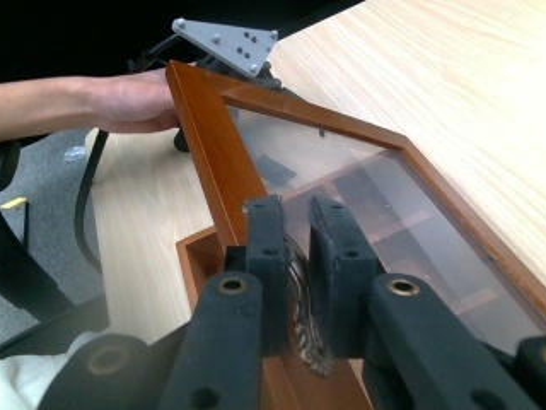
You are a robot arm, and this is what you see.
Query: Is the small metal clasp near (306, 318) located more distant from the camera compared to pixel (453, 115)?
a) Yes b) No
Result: b
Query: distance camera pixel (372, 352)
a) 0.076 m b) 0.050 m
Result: a
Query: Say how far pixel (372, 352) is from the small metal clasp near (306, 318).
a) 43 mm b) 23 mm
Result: b
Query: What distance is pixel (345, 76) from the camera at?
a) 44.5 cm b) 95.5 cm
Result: a
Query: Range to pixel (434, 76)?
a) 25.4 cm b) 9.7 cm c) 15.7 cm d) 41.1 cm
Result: d
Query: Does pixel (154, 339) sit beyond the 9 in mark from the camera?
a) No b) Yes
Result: b
